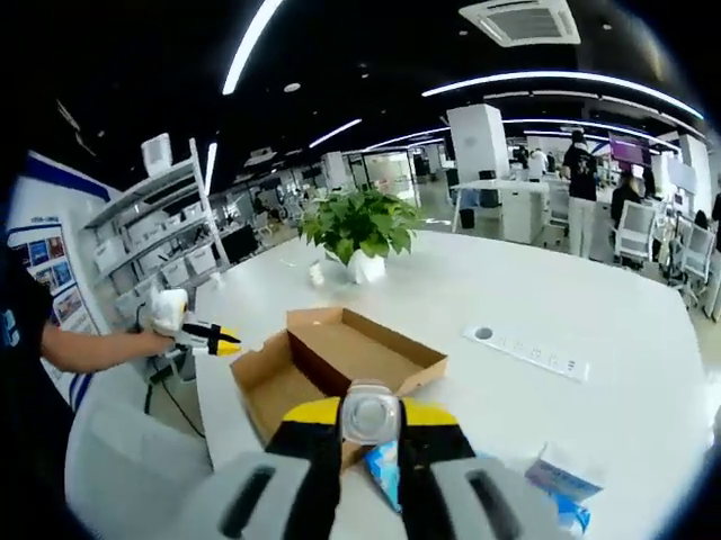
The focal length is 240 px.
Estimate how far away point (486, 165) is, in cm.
431.8
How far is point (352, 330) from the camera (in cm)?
54.7
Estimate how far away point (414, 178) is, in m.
5.75
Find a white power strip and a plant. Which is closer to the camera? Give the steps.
White power strip: pixel (491, 338), depth ≈ 45.1 cm
Plant: pixel (372, 222), depth ≈ 67.9 cm
Compare the depths: 45.1 < 67.9
Closer: white power strip
